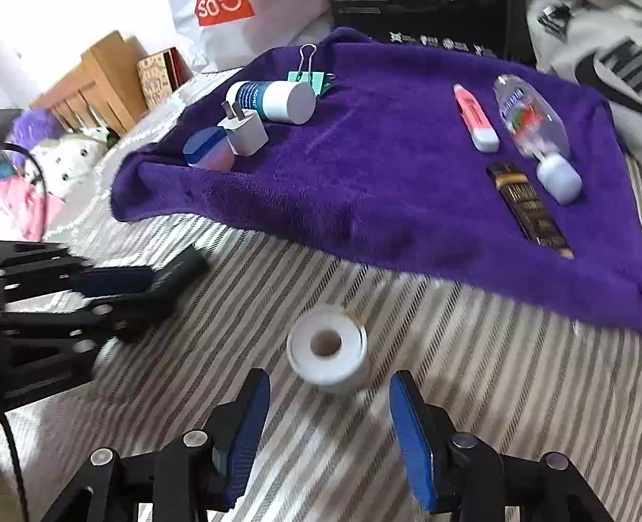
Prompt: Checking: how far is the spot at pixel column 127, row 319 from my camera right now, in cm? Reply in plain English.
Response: The spot at pixel column 127, row 319 appears at a camera distance of 14.8 cm.

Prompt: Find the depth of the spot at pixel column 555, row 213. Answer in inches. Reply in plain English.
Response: The distance from the camera to the spot at pixel column 555, row 213 is 6.0 in.

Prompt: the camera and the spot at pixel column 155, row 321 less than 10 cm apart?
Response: no

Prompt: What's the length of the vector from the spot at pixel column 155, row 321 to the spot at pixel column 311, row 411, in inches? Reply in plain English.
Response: Measured in 3D, the distance from the spot at pixel column 155, row 321 to the spot at pixel column 311, row 411 is 4.3 in.

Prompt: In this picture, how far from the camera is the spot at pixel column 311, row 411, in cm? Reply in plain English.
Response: The depth of the spot at pixel column 311, row 411 is 12.9 cm.

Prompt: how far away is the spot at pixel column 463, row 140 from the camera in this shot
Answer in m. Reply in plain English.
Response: The spot at pixel column 463, row 140 is at a depth of 0.200 m.

